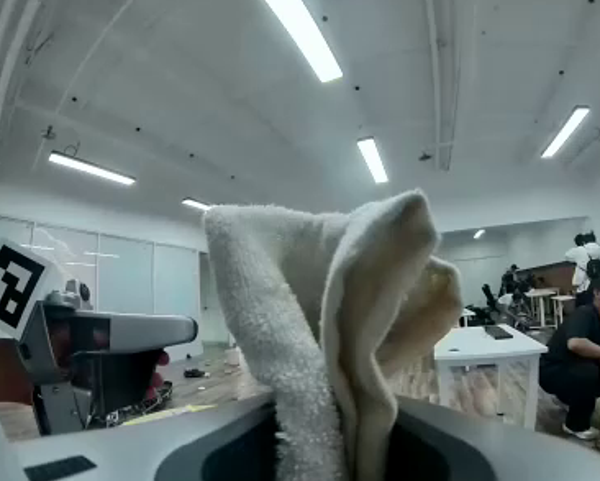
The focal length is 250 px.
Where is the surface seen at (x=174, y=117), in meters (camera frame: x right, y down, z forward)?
(-1.817, -1.790, 3.293)

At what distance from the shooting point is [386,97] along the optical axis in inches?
117.20

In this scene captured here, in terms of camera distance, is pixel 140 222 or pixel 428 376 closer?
pixel 428 376

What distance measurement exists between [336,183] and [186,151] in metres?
3.028

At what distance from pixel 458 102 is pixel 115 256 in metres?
5.772

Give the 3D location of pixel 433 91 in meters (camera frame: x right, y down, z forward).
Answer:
(1.661, -1.976, 2.718)

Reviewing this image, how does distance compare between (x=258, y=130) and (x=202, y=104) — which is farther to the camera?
(x=258, y=130)

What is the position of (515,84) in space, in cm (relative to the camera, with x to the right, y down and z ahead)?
(257.8, -203.5, 218.2)

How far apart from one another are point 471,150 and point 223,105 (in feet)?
13.206

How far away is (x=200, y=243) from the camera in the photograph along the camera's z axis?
567.7cm

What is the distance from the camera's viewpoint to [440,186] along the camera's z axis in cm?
434.5

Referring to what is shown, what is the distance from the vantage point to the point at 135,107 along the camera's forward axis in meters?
2.969

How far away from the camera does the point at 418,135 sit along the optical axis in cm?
365.7

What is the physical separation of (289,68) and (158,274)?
4.172 metres

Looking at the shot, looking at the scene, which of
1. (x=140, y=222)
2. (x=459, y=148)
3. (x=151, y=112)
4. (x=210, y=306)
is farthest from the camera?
(x=210, y=306)

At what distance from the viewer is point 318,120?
3.540 m

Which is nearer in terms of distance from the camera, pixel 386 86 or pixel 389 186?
pixel 386 86

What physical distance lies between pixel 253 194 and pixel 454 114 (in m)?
4.452

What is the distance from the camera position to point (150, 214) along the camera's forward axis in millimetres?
4644

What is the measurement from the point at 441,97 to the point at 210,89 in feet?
9.627

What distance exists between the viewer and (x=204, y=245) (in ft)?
18.874

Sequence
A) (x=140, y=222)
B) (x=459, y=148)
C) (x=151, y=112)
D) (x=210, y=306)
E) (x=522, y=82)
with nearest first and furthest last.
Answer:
(x=522, y=82) → (x=151, y=112) → (x=459, y=148) → (x=140, y=222) → (x=210, y=306)

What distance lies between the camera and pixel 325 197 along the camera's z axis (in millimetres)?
5387
